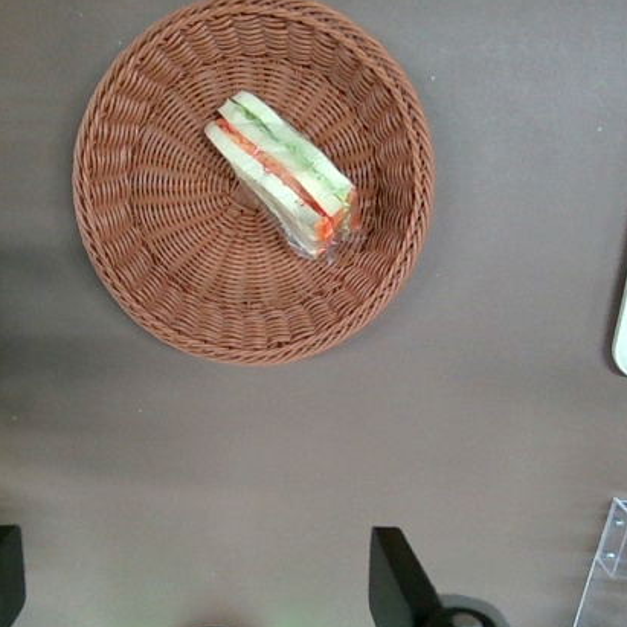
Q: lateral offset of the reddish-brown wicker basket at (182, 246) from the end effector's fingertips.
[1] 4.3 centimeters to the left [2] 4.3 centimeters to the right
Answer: 1
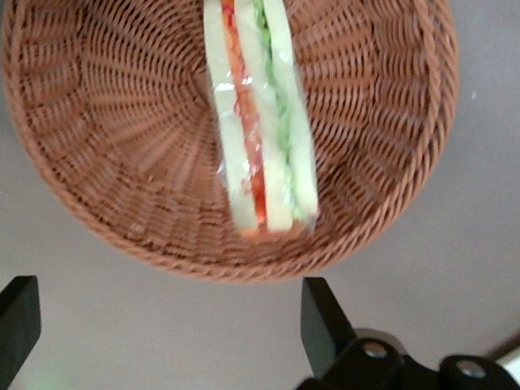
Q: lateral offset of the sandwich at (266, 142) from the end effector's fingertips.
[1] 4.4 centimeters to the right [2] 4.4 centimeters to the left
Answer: 1
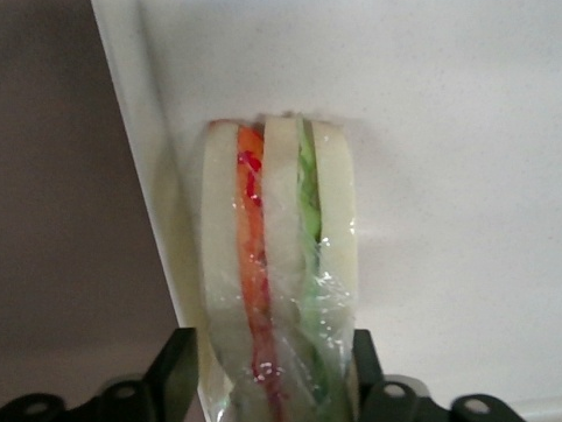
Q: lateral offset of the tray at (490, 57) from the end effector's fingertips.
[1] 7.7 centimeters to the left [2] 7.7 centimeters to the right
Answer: 2
